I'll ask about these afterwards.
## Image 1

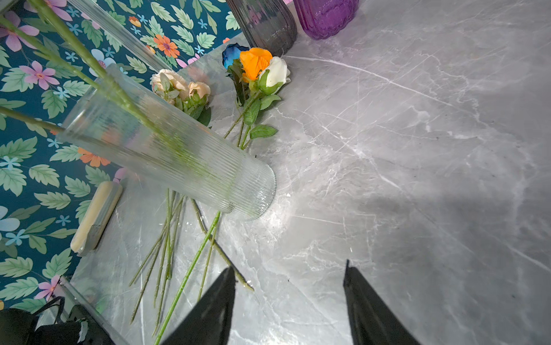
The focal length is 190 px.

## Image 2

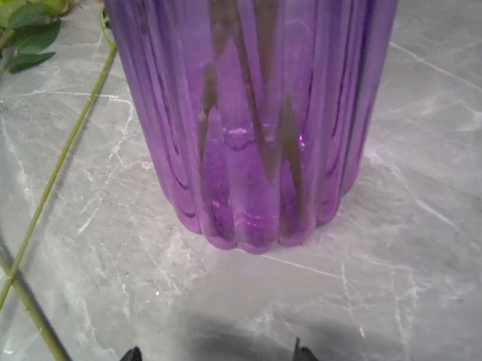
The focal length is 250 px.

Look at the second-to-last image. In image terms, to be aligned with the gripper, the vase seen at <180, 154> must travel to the right.
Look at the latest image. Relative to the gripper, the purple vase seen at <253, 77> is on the right.
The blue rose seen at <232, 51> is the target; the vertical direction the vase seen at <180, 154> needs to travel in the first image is up.
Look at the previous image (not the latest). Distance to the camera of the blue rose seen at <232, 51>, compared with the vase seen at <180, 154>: farther.
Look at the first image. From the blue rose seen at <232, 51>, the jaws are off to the right as seen in the photo.
